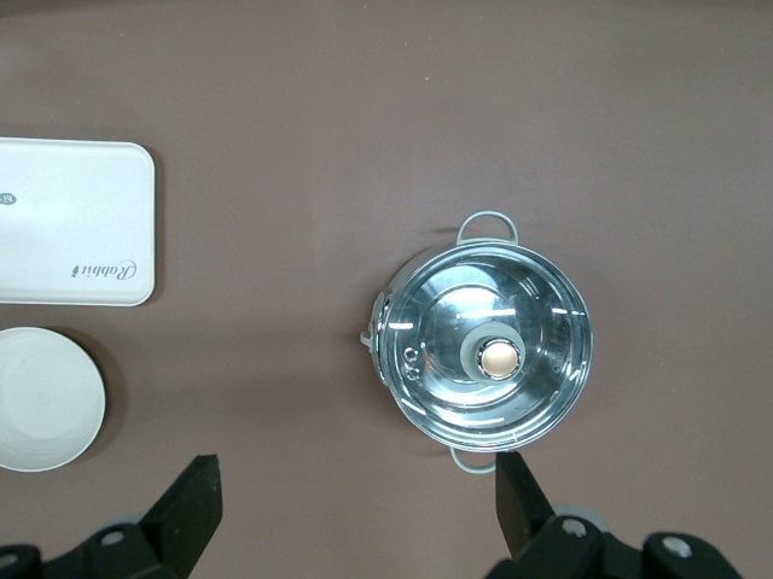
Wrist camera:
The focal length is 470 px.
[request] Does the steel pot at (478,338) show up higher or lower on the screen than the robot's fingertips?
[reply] higher
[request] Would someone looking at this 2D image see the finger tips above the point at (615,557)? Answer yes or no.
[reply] yes
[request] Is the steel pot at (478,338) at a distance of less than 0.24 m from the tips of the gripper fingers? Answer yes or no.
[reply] no
